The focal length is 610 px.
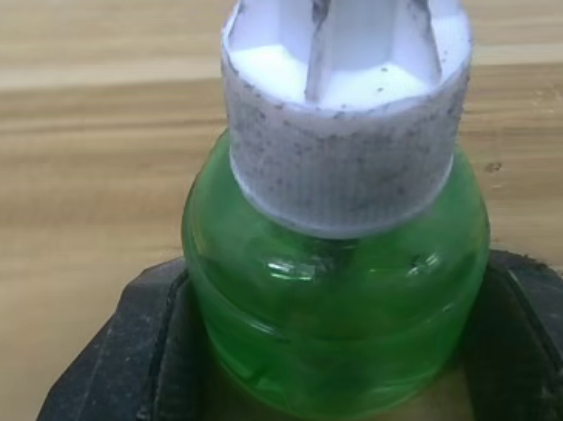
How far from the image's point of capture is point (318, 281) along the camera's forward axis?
7.0 centimetres

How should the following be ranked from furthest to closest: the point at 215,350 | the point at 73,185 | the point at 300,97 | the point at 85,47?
the point at 85,47 → the point at 73,185 → the point at 215,350 → the point at 300,97

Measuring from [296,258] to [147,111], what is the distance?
8.4 cm

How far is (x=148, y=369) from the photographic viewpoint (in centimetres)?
6.7

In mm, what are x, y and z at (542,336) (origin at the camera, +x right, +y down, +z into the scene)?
(30, 14, 69)

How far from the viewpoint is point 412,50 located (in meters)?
0.058

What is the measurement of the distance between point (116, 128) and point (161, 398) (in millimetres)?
86

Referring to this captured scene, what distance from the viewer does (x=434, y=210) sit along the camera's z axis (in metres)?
0.071

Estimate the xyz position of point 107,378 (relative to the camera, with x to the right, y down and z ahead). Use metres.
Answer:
(-0.019, 0.018, 0.066)

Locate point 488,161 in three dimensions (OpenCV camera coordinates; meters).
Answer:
(0.043, -0.010, 0.127)

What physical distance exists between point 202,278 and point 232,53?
30mm

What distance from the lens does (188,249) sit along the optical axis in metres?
0.081

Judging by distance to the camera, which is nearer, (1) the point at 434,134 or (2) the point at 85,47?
(1) the point at 434,134

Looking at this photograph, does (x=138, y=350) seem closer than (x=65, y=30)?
Yes

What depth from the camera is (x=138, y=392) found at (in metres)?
0.064

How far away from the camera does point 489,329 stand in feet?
0.265

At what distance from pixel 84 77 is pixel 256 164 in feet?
0.336

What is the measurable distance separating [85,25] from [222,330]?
11.8cm

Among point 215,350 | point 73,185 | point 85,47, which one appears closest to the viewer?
point 215,350

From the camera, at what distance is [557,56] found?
0.150m

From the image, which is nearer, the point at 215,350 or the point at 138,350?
the point at 138,350

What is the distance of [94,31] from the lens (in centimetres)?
16.5
